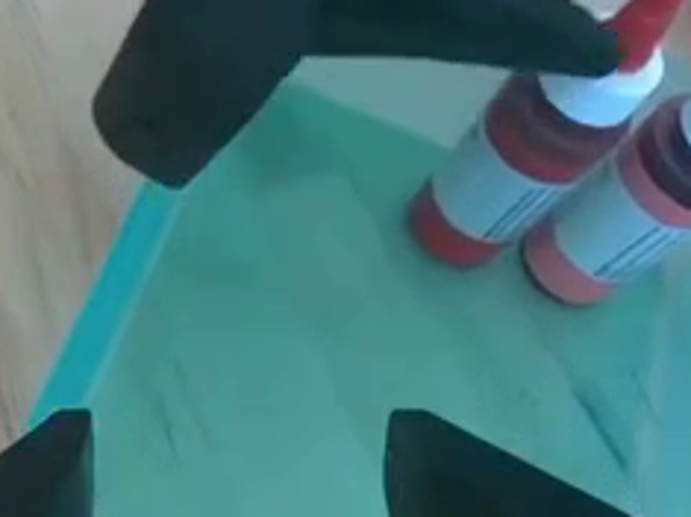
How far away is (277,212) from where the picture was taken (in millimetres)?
323

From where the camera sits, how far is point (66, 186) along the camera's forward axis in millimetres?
302

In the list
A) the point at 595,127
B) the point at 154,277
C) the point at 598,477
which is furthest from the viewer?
the point at 598,477

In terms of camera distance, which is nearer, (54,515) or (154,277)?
(54,515)

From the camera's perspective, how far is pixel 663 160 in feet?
0.921

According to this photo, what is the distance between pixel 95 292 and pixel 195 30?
0.140m

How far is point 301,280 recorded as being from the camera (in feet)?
1.033

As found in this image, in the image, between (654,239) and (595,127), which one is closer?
(595,127)

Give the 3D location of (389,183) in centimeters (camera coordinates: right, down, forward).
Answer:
(1.4, -2.6, 34.4)

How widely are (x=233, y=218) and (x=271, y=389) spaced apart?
5.9 cm

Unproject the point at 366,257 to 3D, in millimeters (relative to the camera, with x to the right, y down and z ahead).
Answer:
(5, 0, 327)

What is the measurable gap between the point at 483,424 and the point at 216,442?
8.7cm

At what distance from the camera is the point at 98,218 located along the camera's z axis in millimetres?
301

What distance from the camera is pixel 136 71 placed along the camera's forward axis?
0.581 ft

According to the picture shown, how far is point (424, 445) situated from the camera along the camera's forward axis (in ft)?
0.322

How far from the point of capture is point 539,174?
284 millimetres

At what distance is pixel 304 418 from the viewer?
0.963 ft

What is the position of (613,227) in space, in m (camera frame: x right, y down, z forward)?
(0.076, -0.009, 0.303)

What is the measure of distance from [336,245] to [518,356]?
0.228 feet

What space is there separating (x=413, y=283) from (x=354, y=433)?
0.058 meters

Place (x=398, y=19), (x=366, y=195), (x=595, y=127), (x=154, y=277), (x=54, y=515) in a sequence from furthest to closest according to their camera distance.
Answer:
(x=366, y=195), (x=154, y=277), (x=595, y=127), (x=398, y=19), (x=54, y=515)

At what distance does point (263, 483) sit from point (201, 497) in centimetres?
1.9
